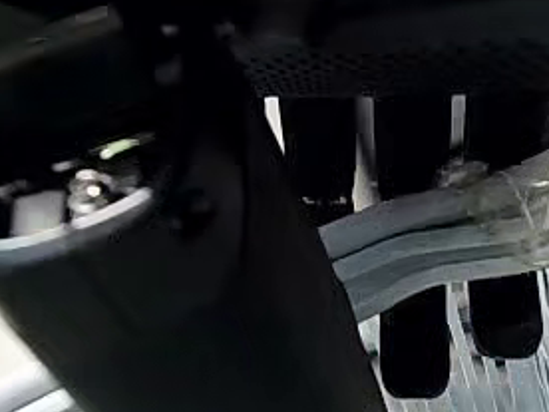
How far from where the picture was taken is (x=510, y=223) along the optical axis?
96 millimetres

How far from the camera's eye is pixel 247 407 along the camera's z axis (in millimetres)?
65

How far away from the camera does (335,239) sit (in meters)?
0.100

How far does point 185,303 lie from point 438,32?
0.036m

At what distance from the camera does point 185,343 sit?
60 millimetres

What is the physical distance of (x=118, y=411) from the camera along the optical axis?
6.4 centimetres

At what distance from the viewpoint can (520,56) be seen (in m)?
0.065

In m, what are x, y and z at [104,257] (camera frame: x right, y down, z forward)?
(-0.015, 0.005, 0.056)

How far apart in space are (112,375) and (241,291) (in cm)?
1.5

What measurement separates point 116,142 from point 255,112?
13 mm

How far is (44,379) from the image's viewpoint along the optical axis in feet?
0.407

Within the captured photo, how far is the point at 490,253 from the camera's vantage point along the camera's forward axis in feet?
0.318

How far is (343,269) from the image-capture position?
0.324 feet

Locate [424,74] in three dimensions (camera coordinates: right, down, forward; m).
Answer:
(0.017, -0.015, 0.069)

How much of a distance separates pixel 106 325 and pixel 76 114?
0.019m

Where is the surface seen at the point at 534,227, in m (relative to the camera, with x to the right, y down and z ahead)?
(0.043, 0.003, 0.096)
